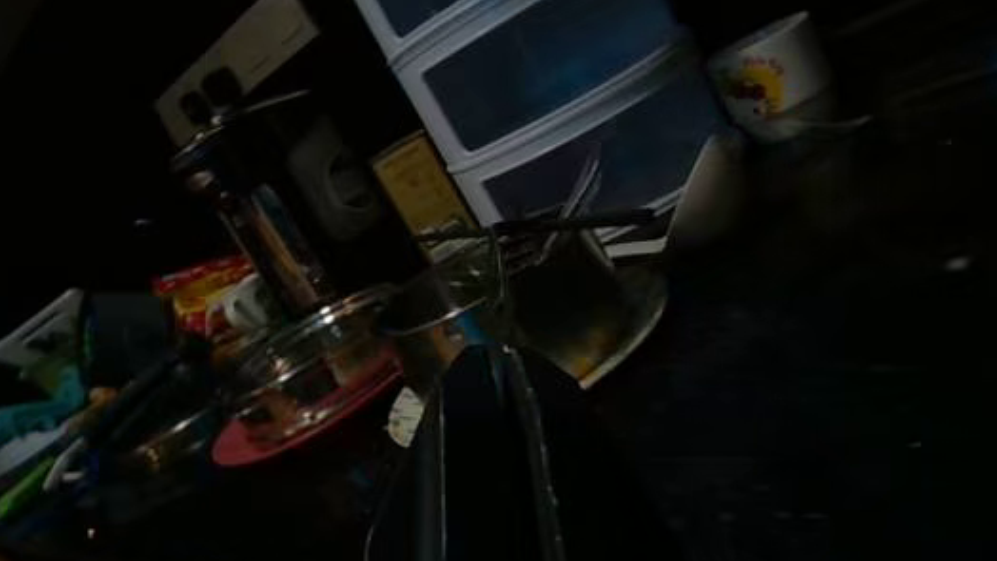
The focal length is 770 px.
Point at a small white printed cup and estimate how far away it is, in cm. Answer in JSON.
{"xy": [773, 67], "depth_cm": 58.0}
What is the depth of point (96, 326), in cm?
102.8
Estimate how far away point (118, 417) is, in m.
0.951
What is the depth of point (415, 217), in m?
0.843
